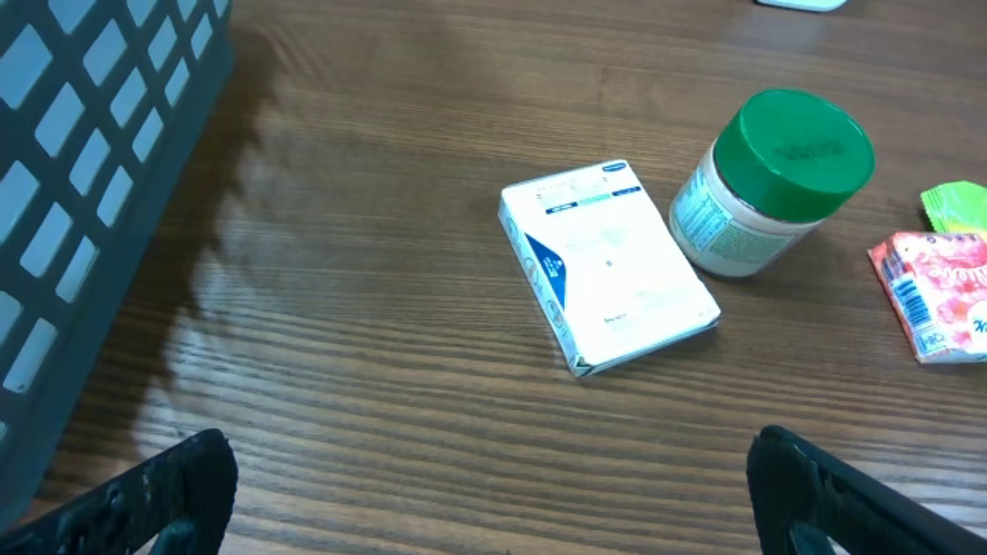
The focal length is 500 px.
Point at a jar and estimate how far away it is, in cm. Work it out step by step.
Position in the image: (787, 164)
Endpoints: (718, 137), (810, 228)
Apparent size = √((810 - 718)² + (228 - 137)²) = 129 px
Real size ≈ 6.3 cm
Distance = focal length · real size / apparent size = 500 · 6.3 / 129 = 24.4 cm
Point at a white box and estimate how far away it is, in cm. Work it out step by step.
Position in the image: (625, 299)
Endpoints: (565, 173), (651, 351)
Apparent size = √((651 - 565)² + (351 - 173)²) = 198 px
Real size ≈ 11.0 cm
Distance = focal length · real size / apparent size = 500 · 11.0 / 198 = 27.8 cm
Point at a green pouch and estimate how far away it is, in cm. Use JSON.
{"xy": [953, 201], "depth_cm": 31.4}
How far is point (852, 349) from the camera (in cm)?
28.1
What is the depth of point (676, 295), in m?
0.26
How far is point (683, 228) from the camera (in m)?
0.28
